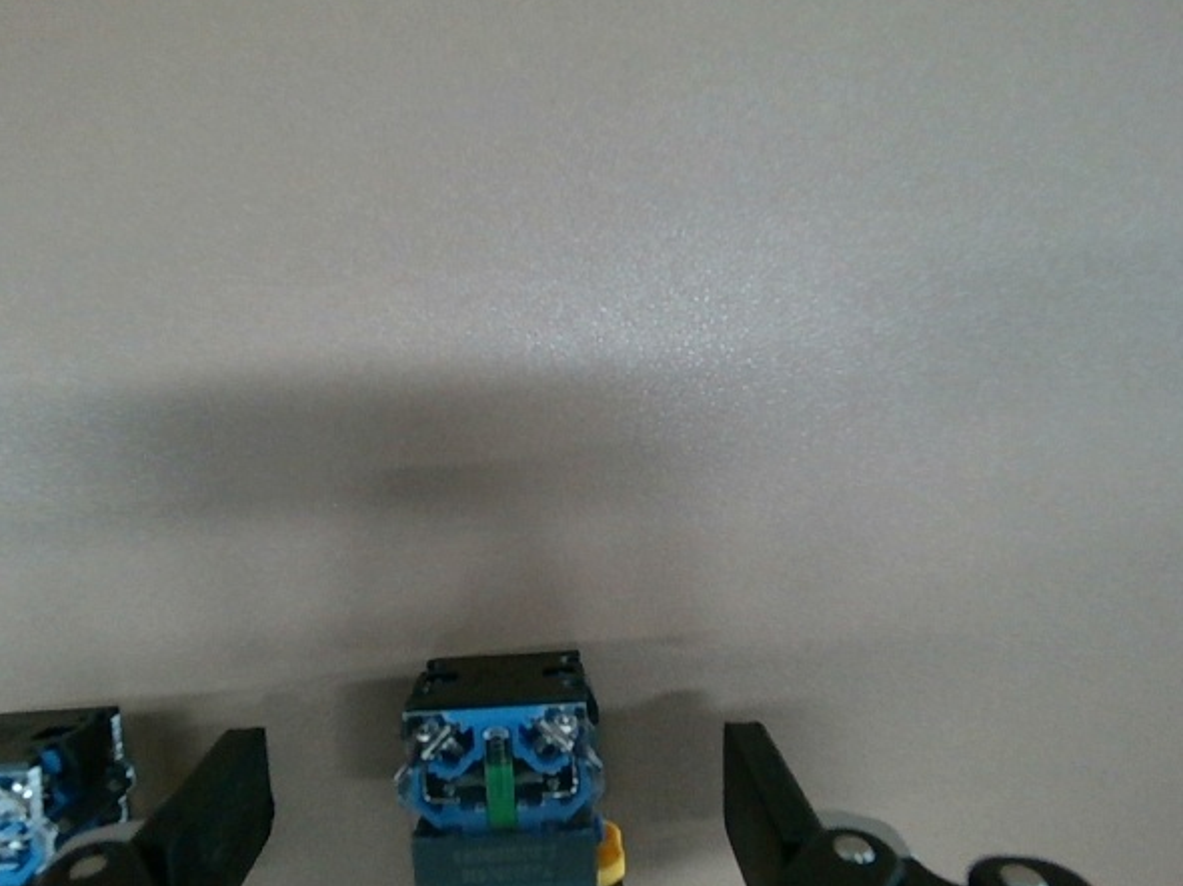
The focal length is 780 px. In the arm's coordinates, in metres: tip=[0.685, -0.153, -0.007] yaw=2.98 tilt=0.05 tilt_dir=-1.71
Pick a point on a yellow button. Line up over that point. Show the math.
Yellow button: at (611, 857)
Going straight down, the gripper lands at: (496, 738)
Gap right in the picture: about 0.023 m
Gap up in the picture: about -0.016 m
Picture right, in the arm's axes = (cos(yaw), sin(yaw)) = (cos(2.98), sin(2.98)) = (-0.987, 0.161)
Picture up, in the arm's axes = (-sin(yaw), cos(yaw)) = (-0.161, -0.987)
Move = gap right * picture right + gap up * picture up = 0.023 * (-0.987, 0.161) + (-0.016) * (-0.161, -0.987) = (-0.020, 0.019) m
Goal = tip + move = (0.685, -0.153) + (-0.020, 0.019) = (0.665, -0.134) m
Length of the move = sqrt((-0.020)^2 + 0.019^2) = 0.028 m
Lined up already (within 0.02 m)? 0.028 >= 0.02, so no
